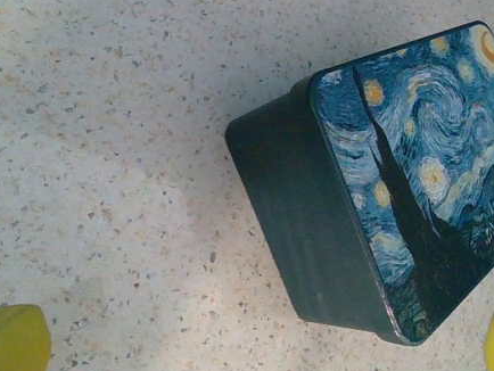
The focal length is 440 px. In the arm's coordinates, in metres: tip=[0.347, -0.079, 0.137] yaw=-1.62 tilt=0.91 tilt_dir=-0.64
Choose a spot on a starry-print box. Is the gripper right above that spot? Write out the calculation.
Starry-print box: pixel (392, 176)
Spot straight below the gripper: (98, 302)
Error right in the image ≈ 0.105 m
Error up in the image ≈ 0.056 m
Image right, in the arm's axes = (cos(yaw), sin(yaw)) = (cos(-1.62), sin(-1.62)) = (-0.049, -0.999)
Image up, in the arm's axes = (-sin(yaw), cos(yaw)) = (0.999, -0.049)
Move = error right · image right + error up · image up = 0.105 · (-0.049, -0.999) + 0.056 · (0.999, -0.049) = (0.051, -0.108) m
New position = tip + move = (0.347, -0.079) + (0.051, -0.108) = (0.398, -0.187) m
Distance to move = √(0.051² + (-0.108)²) = 0.119 m
Lined up (within 0.02 m)? 0.119 ≥ 0.02, so no
